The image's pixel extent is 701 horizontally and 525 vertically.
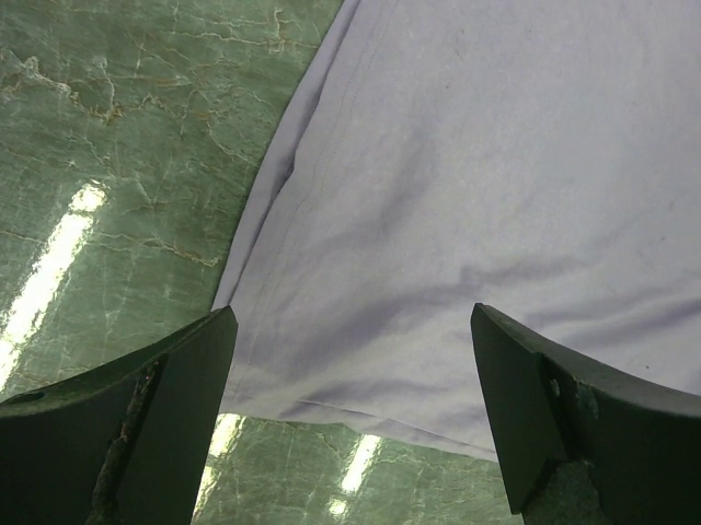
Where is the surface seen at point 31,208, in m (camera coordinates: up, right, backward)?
(0.024, -0.139, -0.181)

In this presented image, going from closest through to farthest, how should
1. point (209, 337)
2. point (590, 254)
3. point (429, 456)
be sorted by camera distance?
point (209, 337) < point (429, 456) < point (590, 254)

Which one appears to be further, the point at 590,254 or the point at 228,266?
the point at 590,254

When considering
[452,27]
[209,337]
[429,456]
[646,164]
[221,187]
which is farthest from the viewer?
[646,164]

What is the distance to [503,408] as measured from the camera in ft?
0.385

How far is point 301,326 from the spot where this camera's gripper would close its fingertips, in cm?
9.4

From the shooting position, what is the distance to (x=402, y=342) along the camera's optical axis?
26.6 cm

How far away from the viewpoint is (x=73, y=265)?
190 mm

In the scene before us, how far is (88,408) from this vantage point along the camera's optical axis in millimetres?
69

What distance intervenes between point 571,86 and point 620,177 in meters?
0.089

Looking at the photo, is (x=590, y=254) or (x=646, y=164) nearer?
(x=590, y=254)

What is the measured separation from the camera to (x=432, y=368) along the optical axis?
27.8 centimetres

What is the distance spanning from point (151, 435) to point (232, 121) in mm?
165

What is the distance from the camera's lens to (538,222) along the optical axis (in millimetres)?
307

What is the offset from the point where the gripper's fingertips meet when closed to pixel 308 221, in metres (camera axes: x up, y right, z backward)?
(0.042, -0.025, -0.085)

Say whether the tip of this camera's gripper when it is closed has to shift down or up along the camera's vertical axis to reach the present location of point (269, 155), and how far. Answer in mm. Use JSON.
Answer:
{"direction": "up", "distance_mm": 75}

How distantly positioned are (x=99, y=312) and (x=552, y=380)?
19.2cm

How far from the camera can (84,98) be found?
0.185 m

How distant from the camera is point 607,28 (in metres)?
0.322

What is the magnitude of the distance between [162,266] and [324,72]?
13.2cm

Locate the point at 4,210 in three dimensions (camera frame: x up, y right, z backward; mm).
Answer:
(22, -147, -177)

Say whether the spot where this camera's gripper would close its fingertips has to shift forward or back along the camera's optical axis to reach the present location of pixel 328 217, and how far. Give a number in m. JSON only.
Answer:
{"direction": "forward", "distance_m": 0.090}

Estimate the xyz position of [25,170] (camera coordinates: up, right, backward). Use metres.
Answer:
(0.040, -0.139, -0.179)

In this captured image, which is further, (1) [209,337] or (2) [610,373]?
(1) [209,337]

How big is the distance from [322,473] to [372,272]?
0.123 metres

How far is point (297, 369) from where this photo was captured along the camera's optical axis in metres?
0.238
